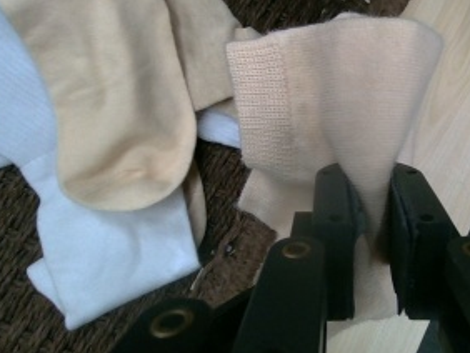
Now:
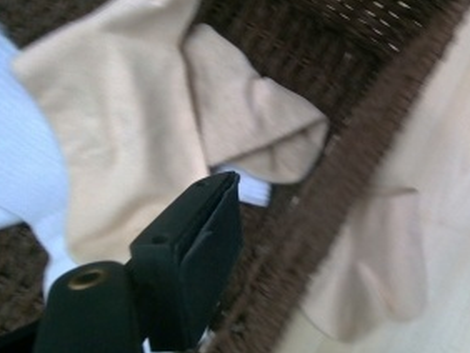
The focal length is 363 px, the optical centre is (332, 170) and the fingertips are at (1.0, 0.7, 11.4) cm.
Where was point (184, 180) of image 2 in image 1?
[172, 123]
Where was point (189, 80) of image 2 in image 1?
[172, 28]
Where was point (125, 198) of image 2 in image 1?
[115, 138]
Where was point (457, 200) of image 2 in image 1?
[427, 148]
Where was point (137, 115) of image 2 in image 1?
[125, 56]
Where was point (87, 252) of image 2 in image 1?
[79, 190]
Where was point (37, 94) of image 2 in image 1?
[23, 31]
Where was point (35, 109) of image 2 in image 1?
[20, 48]
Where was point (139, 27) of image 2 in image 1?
out of view
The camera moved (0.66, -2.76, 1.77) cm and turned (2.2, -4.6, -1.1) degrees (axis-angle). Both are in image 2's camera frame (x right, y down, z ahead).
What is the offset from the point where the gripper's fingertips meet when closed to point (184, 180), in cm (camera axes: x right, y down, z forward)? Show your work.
Match in image 1: (172, 123)
Lens distortion: small
Corrected for the turn = (172, 123) rotated by (-2.2, 4.6, 1.1) degrees = (207, 136)
Parallax in y = 136 - 180 = -44 px
Pixels from centre = 136 - 170 = -34 px
Depth = (focal length * move down - pixels from centre * move ahead) / parallax = (363 * (-2.76) - (-34) * 1.77) / (-44) = (-1001.88 - (-60.18)) / (-44) = -941.7 / (-44) = 21.4 cm
Right of the camera = (x - centre x) * depth / focal length = (184 - 332) * 21.4 / 363 = -8.7 cm
Down from the camera = (y - centre y) * depth / focal length = (180 - 170) * 21.4 / 363 = 0.6 cm
From the fingertips = (right, down, depth) - fingertips = (-8.7, 0.6, 21.4) - (1.0, 0.7, 11.4) = (-9.7, -0.1, 10.0) cm
If I closed now, would that point be between the fingertips? no
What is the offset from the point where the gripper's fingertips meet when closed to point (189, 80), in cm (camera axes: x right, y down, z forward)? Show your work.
Match in image 1: (172, 28)
Lens distortion: small
Corrected for the turn = (172, 28) rotated by (-2.2, 4.6, 1.1) degrees = (210, 45)
Parallax in y = 45 - 80 = -35 px
Pixels from centre = 45 - 170 = -125 px
Depth = (focal length * move down - pixels from centre * move ahead) / parallax = (363 * (-2.76) - (-125) * 1.77) / (-35) = (-1001.88 - (-221.25)) / (-35) = -780.63 / (-35) = 22.3 cm
Right of the camera = (x - centre x) * depth / focal length = (189 - 332) * 22.3 / 363 = -8.8 cm
Down from the camera = (y - centre y) * depth / focal length = (80 - 170) * 22.3 / 363 = -5.5 cm
From the fingertips = (right, down, depth) - fingertips = (-8.8, -5.5, 22.3) - (1.0, 0.7, 11.4) = (-9.8, -6.2, 10.9) cm
If I closed now, would that point be between the fingertips? no
